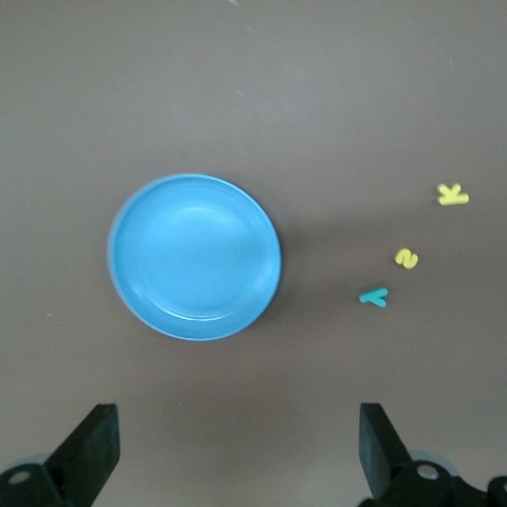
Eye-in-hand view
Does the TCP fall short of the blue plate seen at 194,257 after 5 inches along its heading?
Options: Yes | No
Yes
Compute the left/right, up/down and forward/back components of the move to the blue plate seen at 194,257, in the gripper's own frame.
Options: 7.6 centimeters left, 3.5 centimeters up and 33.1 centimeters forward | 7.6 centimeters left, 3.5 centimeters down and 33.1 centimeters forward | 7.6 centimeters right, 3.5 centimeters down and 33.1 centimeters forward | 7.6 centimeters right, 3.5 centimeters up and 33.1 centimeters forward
7.6 centimeters left, 3.5 centimeters up and 33.1 centimeters forward
